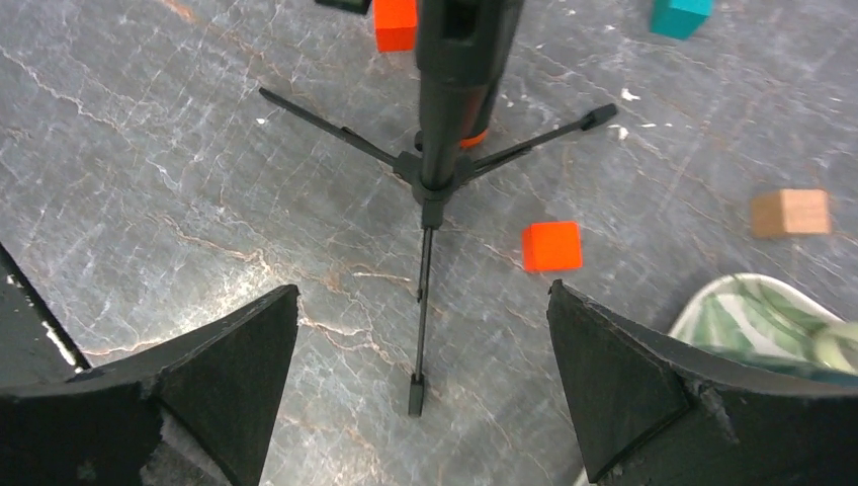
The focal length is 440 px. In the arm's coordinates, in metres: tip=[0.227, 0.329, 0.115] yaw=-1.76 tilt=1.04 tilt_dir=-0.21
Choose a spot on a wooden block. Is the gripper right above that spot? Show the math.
Wooden block: at (790, 210)
Going straight down, the gripper lands at: (416, 300)
Gap right in the picture ≈ 0.208 m
Gap up in the picture ≈ 0.049 m
Picture right, in the arm's axes = (cos(yaw), sin(yaw)) = (cos(-1.76), sin(-1.76)) = (-0.188, -0.982)
Picture up, in the arm's axes = (-sin(yaw), cos(yaw)) = (0.982, -0.188)
Move = gap right × picture right + gap up × picture up = 0.208 × (-0.188, -0.982) + 0.049 × (0.982, -0.188) = (0.009, -0.213) m
New position = tip + move = (0.227, 0.329) + (0.009, -0.213) = (0.236, 0.116) m
Length of the move = √(0.009² + (-0.213)²) = 0.213 m
Lined up (within 0.02 m)? 0.213 ≥ 0.02, so no
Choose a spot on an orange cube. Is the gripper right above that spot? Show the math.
Orange cube: at (549, 238)
Going straight down, the gripper lands at: (416, 300)
Gap right in the picture ≈ 0.072 m
Gap up in the picture ≈ 0.032 m
Picture right, in the arm's axes = (cos(yaw), sin(yaw)) = (cos(-1.76), sin(-1.76)) = (-0.188, -0.982)
Picture up, in the arm's axes = (-sin(yaw), cos(yaw)) = (0.982, -0.188)
Move = gap right × picture right + gap up × picture up = 0.072 × (-0.188, -0.982) + 0.032 × (0.982, -0.188) = (0.018, -0.077) m
New position = tip + move = (0.227, 0.329) + (0.018, -0.077) = (0.245, 0.252) m
Length of the move = √(0.018² + (-0.077)²) = 0.079 m
Lined up (within 0.02 m)? 0.079 ≥ 0.02, so no
